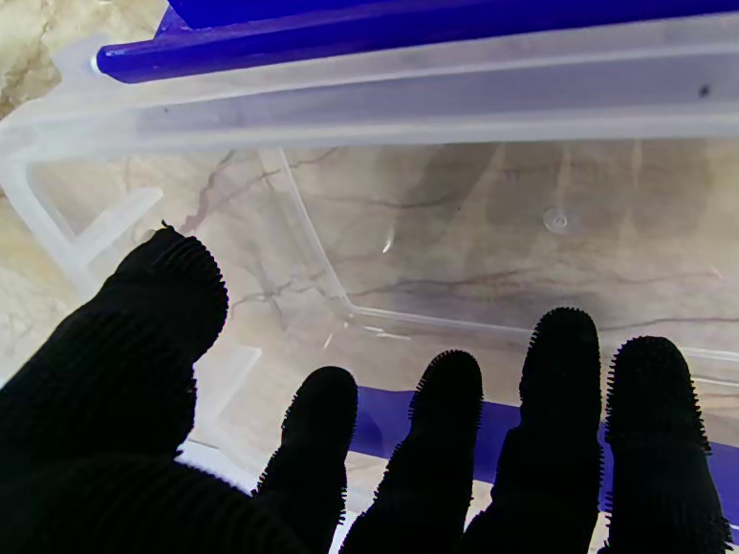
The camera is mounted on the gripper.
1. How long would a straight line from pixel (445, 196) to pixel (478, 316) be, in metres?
0.052 metres.
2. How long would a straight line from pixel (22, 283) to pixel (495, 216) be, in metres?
0.309 metres.
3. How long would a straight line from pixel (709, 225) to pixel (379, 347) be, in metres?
0.133 metres.
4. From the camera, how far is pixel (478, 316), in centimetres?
18.5 centimetres.
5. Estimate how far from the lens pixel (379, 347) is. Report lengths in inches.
8.8 inches.
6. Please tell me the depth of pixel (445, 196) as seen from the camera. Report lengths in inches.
6.0 inches.
